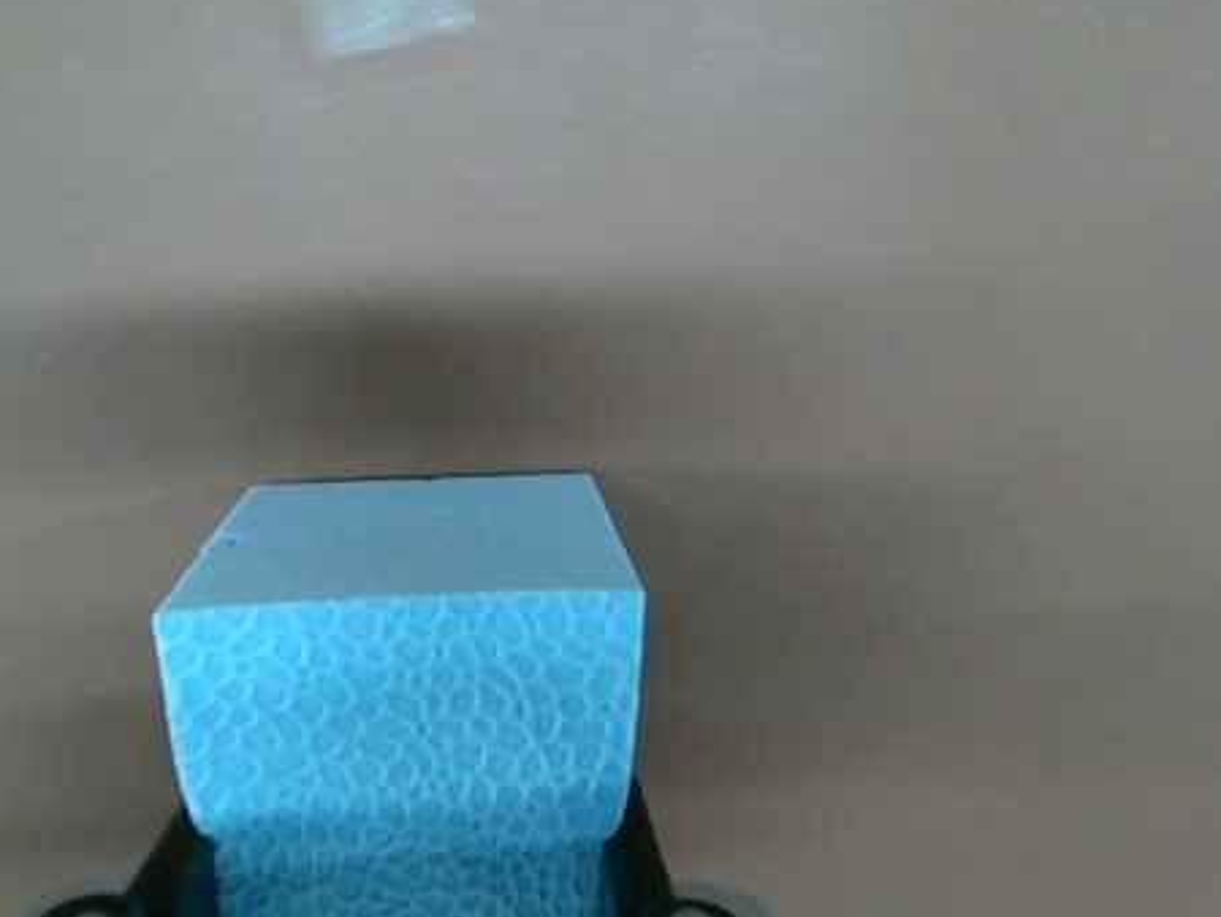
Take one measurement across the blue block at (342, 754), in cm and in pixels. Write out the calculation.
True size ≈ 5.8 cm
Endpoints: (176, 761), (632, 744)
Size in the image = sqrt((632 - 176)^2 + (761 - 744)^2) = 456 px
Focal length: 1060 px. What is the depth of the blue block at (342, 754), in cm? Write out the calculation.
Depth = focal length * true size / size in the image = 1060 * 5.8 / 456 = 13.5 cm
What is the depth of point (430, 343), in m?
0.186
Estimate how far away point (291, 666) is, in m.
0.129
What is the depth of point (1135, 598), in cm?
20.1
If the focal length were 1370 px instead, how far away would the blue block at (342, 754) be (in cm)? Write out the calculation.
Depth = focal length * true size / size in the image = 1370 * 5.8 / 456 = 17.4 cm
